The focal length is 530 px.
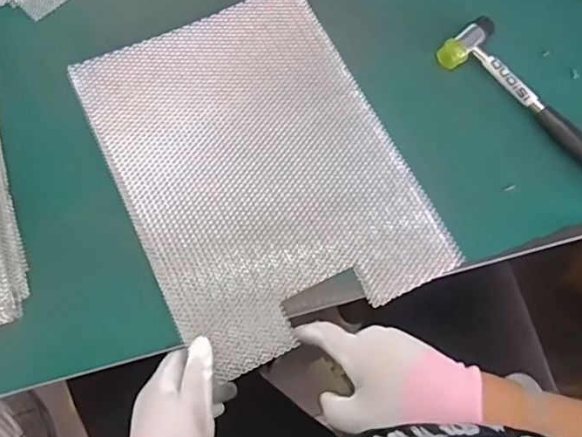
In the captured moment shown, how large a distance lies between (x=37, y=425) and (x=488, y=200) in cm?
89.4

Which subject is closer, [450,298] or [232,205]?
[232,205]

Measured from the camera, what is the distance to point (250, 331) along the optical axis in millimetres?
462

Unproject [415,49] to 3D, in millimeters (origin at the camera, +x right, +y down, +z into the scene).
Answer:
(128, -176, 560)

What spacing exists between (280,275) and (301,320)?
0.141 ft

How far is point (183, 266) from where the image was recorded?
470mm

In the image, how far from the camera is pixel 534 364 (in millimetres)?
622

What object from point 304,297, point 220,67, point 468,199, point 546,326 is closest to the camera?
point 304,297

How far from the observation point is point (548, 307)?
1.162 meters

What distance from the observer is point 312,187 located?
505 millimetres

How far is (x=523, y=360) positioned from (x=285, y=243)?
1.047 ft

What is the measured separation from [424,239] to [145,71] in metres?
0.311

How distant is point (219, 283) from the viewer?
471mm

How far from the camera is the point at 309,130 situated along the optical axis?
0.521 m

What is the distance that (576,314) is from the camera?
113.4cm

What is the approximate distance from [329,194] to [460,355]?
245 millimetres

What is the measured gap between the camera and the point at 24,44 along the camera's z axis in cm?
52.2

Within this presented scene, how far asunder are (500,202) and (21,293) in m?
0.478

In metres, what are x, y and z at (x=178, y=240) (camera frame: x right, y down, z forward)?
(-0.102, 0.019, 0.476)

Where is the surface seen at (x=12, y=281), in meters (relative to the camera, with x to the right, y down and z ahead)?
(-0.238, 0.053, 0.444)

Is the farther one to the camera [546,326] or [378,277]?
[546,326]

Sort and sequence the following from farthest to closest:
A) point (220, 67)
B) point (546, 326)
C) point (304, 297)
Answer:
1. point (546, 326)
2. point (220, 67)
3. point (304, 297)
